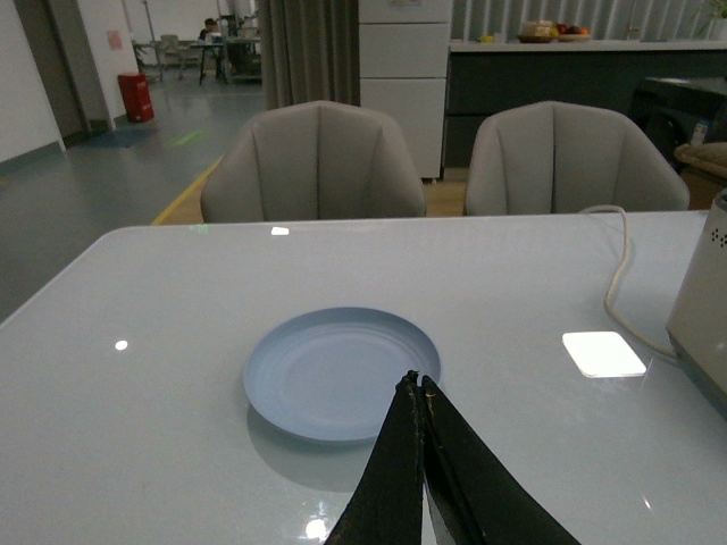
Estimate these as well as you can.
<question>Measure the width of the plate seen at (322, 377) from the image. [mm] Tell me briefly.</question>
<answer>Maybe 194 mm.</answer>
